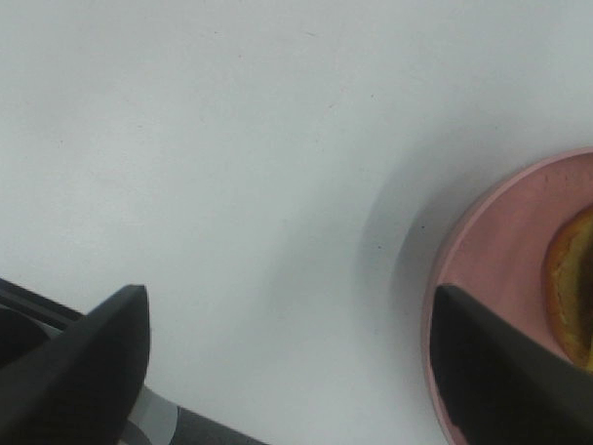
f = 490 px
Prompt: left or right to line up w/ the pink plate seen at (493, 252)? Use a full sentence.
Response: To line up with the pink plate, the gripper must shift right.

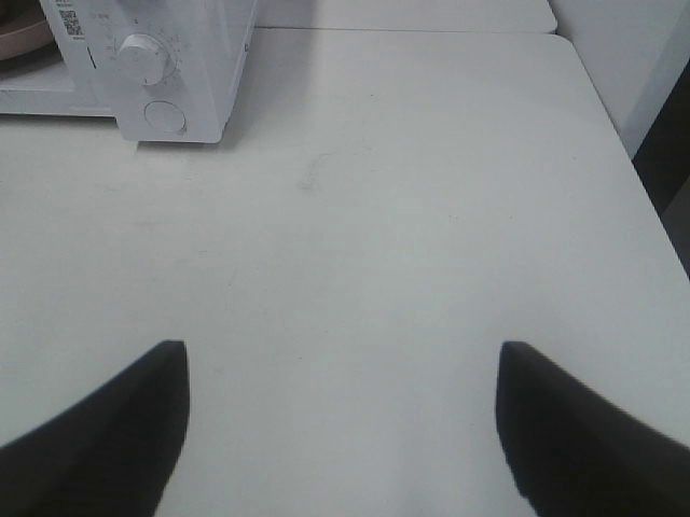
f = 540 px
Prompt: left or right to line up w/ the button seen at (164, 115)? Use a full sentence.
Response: To line up with the button seen at (164, 115), the gripper must shift left.

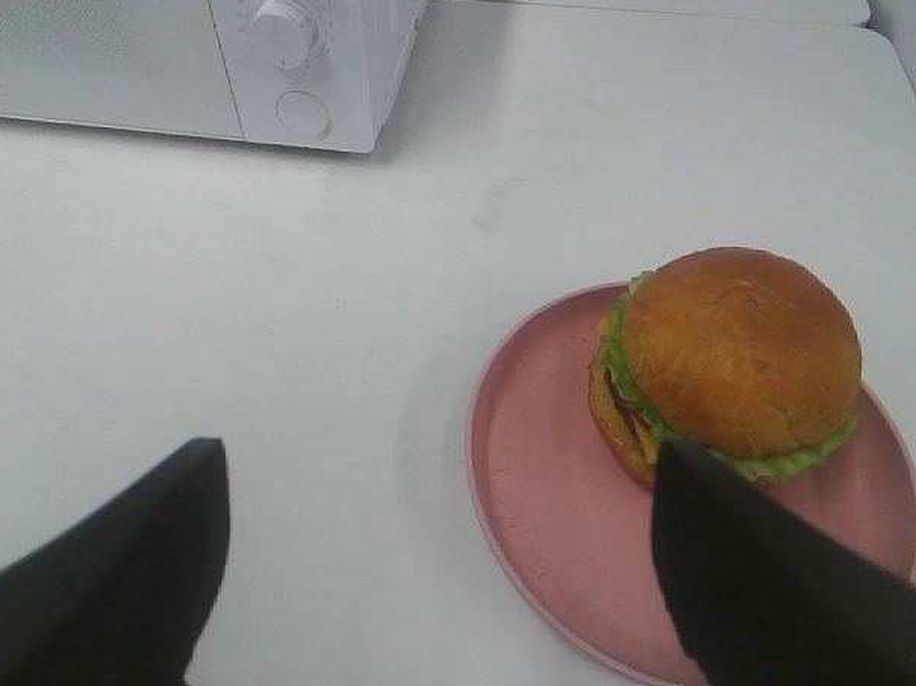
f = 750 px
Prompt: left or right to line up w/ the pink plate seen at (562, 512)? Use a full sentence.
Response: To line up with the pink plate, the gripper must shift right.

